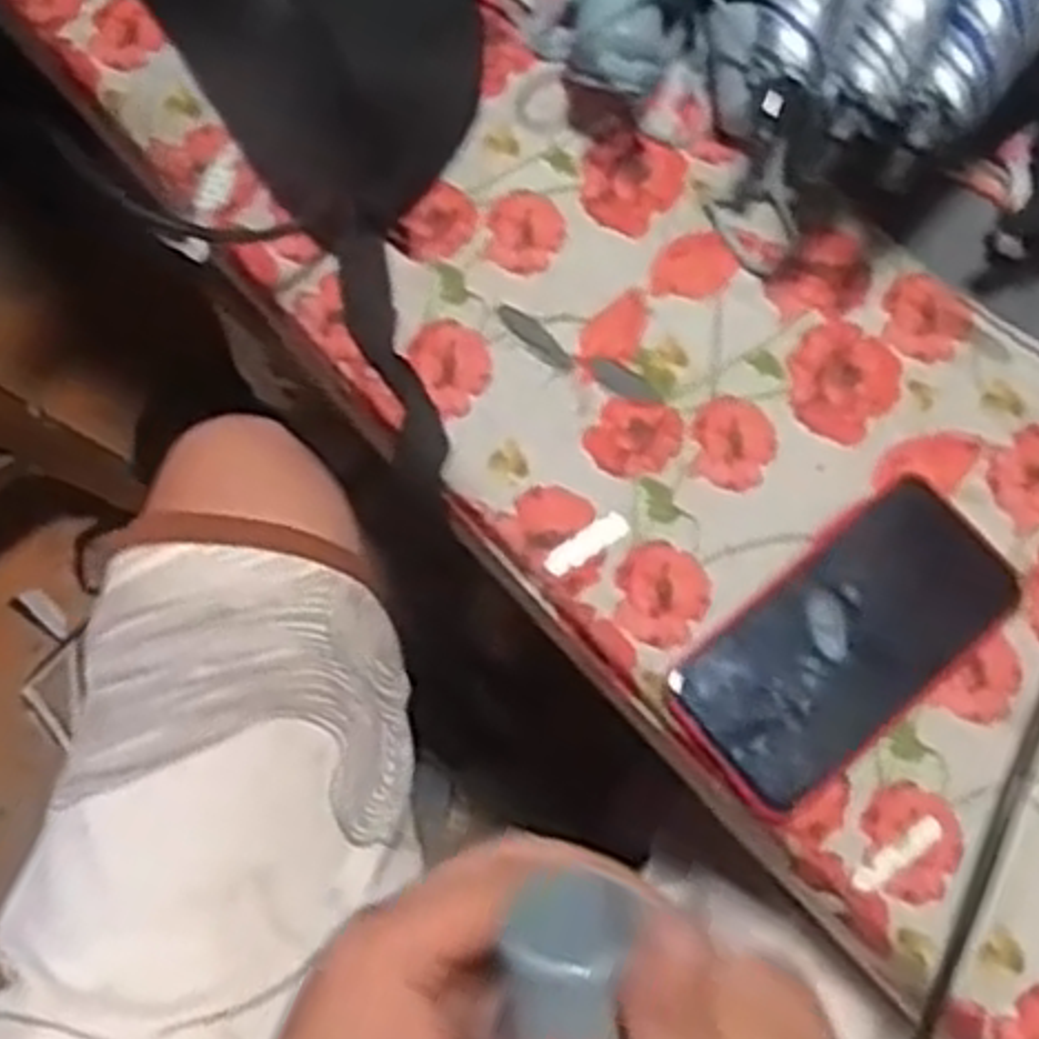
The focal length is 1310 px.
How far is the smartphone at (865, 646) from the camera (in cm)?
53.8
